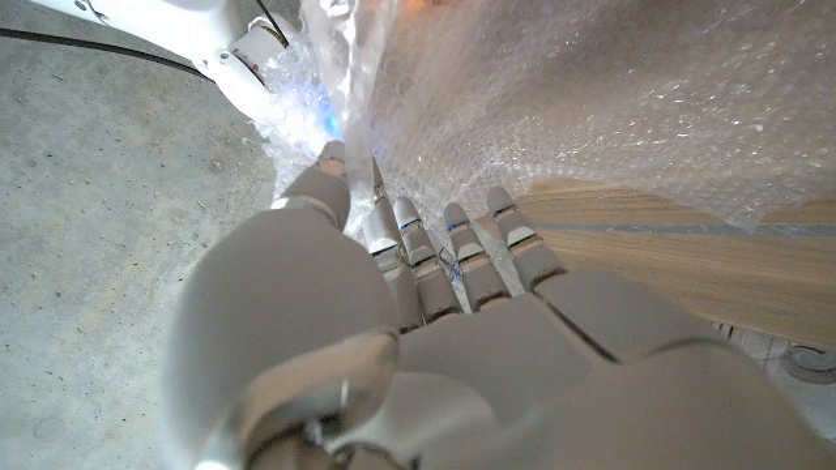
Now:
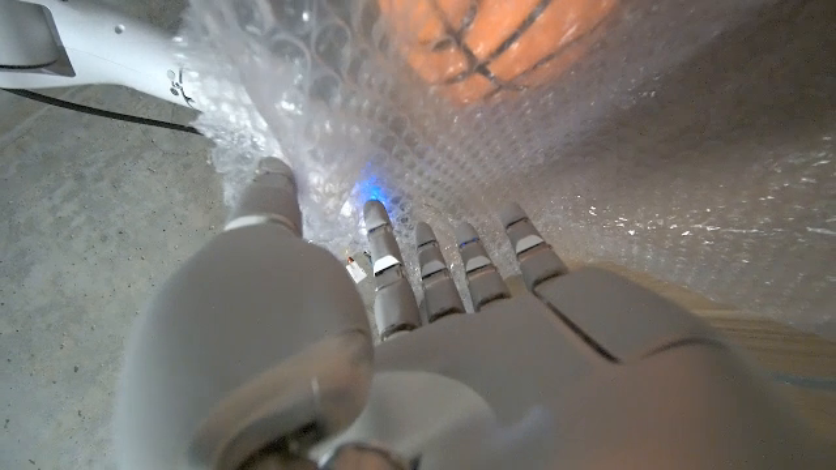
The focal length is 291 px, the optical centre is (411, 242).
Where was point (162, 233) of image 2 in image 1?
[100, 153]
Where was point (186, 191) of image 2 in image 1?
[112, 102]
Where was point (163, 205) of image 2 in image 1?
[91, 121]
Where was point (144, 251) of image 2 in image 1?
[86, 174]
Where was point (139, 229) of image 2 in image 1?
[71, 150]
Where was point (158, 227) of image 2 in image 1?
[94, 147]
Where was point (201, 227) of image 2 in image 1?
[144, 144]
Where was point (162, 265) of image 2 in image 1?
[113, 188]
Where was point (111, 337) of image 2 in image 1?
[84, 262]
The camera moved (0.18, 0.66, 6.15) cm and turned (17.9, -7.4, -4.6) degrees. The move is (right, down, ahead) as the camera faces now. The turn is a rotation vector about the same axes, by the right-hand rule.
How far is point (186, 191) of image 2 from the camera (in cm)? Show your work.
Same point in image 1: (112, 102)
Lens distortion: small, but non-square pixels can throw off triangulation
Estimated depth ≈ 64.0 cm
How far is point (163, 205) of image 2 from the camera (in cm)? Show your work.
Same point in image 1: (91, 121)
Lens distortion: small, but non-square pixels can throw off triangulation
Estimated depth ≈ 62.7 cm
